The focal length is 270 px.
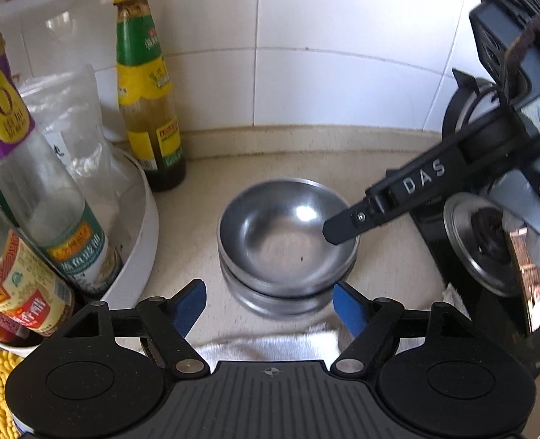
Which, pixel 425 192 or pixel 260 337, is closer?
pixel 425 192

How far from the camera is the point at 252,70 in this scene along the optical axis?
329 millimetres

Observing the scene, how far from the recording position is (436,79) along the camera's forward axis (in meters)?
0.366

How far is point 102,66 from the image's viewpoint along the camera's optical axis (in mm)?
267

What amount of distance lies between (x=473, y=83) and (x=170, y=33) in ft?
1.522

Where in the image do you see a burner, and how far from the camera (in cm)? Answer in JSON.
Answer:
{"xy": [479, 246], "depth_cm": 31.1}

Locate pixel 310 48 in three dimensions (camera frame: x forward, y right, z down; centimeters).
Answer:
(31.6, 5.4, -23.0)

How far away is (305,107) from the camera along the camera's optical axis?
386 millimetres

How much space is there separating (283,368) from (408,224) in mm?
347

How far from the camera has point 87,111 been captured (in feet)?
0.618

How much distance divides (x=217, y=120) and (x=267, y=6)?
181mm

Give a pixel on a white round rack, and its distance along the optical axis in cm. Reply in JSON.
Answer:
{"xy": [145, 217], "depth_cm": 25.5}

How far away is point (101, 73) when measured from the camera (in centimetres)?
27.4

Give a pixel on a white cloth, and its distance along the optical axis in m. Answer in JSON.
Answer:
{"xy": [269, 344], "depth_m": 0.234}

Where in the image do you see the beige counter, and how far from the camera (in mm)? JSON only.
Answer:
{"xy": [298, 167], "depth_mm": 407}

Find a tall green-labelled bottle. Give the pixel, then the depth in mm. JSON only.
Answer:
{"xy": [149, 98], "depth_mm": 251}

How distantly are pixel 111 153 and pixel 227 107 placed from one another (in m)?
0.171

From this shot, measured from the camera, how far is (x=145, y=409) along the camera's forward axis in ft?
0.139

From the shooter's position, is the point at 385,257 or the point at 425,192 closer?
the point at 425,192

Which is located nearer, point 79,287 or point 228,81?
point 79,287

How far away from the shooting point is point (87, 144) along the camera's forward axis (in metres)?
0.207

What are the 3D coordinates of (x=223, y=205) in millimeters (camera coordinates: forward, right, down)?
(350, -60, -18)
